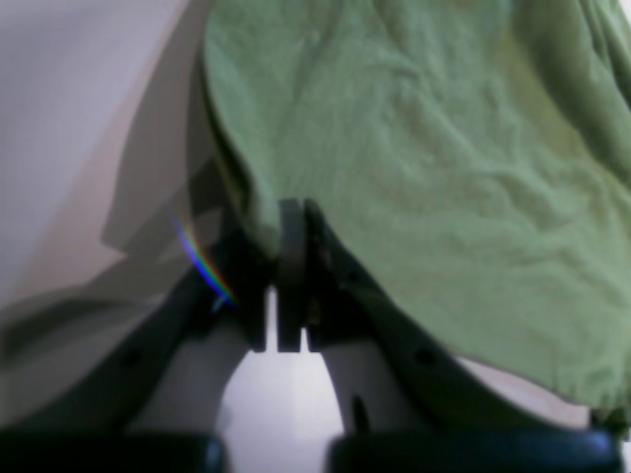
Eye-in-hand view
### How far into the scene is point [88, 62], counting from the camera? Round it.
10 cm

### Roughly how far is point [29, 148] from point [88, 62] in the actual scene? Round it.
3 cm

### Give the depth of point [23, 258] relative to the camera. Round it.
9 cm

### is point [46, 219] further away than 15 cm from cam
no

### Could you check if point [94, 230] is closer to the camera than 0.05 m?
no

